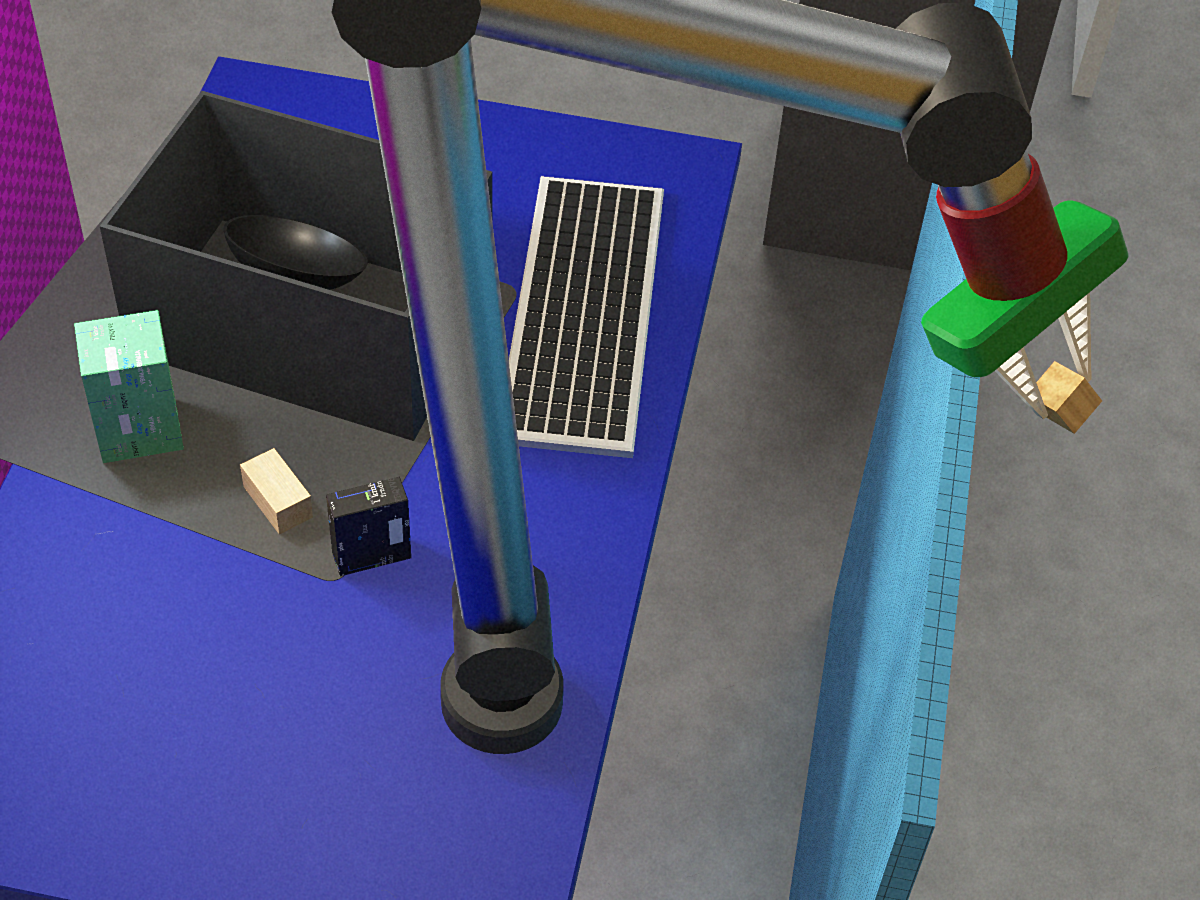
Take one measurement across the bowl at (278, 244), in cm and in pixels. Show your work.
Physical size ≈ 13.8 cm
Edge pixels: (224, 228), (363, 269)
Size in pixels = √((363 - 224)² + (269 - 228)²) = 145 px
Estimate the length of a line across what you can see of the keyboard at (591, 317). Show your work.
Physical size ≈ 12.8 cm
Edge pixels: (518, 309), (647, 324)
Size in pixels = √((647 - 518)² + (324 - 309)²) = 130 px
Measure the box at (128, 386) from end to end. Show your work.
Physical size ≈ 13.5 cm
Edge pixels: (116, 317), (140, 456)
Size in pixels = √((140 - 116)² + (456 - 317)²) = 141 px
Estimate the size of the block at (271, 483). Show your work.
Physical size ≈ 7.3 cm
Edge pixels: (253, 459), (300, 522)
Size in pixels = √((300 - 253)² + (522 - 459)²) = 79 px
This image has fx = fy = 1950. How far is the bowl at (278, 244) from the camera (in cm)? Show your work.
Depth = focal length · physical size / size in pixels = 1950 · 13.8 / 145 = 185.6 cm
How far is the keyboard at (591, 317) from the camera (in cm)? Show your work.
Depth = focal length · physical size / size in pixels = 1950 · 12.8 / 130 = 192.0 cm
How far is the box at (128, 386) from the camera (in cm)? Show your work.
Depth = focal length · physical size / size in pixels = 1950 · 13.5 / 141 = 186.7 cm
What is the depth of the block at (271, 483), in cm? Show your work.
Depth = focal length · physical size / size in pixels = 1950 · 7.3 / 79 = 180.2 cm
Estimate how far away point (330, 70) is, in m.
3.383
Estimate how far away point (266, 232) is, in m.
1.913
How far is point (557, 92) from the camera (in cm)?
337.2
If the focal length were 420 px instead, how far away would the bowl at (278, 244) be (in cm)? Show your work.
Depth = focal length · physical size / size in pixels = 420 · 13.8 / 145 = 40.0 cm
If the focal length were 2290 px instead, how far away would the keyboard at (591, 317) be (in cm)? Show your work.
Depth = focal length · physical size / size in pixels = 2290 · 12.8 / 130 = 225.5 cm
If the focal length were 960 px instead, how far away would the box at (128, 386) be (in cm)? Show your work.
Depth = focal length · physical size / size in pixels = 960 · 13.5 / 141 = 91.9 cm
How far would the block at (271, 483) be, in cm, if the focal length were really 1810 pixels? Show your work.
Depth = focal length · physical size / size in pixels = 1810 · 7.3 / 79 = 167.3 cm
